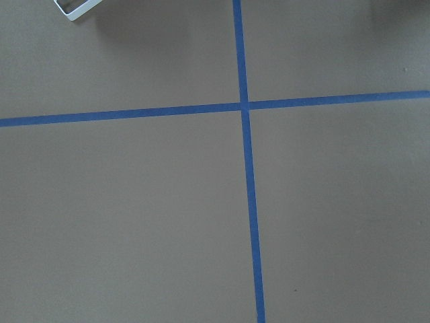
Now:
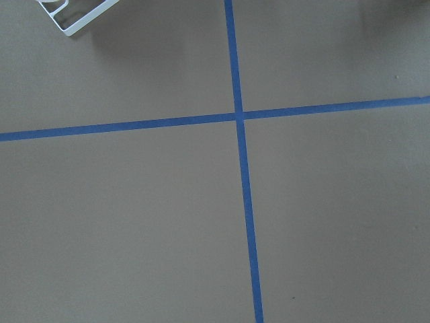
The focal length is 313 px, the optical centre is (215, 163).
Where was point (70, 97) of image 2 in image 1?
[72, 83]
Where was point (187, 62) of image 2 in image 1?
[193, 50]
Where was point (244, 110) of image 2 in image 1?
[249, 99]
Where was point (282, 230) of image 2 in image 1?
[286, 223]
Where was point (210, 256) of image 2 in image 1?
[212, 247]
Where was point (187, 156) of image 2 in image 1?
[191, 146]
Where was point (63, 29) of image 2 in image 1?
[66, 13]
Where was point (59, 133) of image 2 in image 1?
[60, 120]
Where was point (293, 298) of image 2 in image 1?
[296, 292]
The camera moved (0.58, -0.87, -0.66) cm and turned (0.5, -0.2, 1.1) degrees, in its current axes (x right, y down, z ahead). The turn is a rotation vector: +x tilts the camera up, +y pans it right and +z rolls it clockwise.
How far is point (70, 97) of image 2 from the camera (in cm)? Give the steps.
Same point in image 1: (72, 83)
Lens distortion: small
Corrected for the turn = (72, 83) rotated by (-0.5, 0.2, -1.1) degrees = (72, 89)
Shift in y = 89 - 97 = -8 px, too small to triangulate
Depth ~ 38.7 cm
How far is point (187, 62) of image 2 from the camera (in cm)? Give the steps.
Same point in image 1: (193, 50)
Lens distortion: small
Corrected for the turn = (193, 50) rotated by (-0.5, 0.2, -1.1) degrees = (192, 54)
Shift in y = 54 - 62 = -8 px, too small to triangulate
Depth ~ 39.2 cm
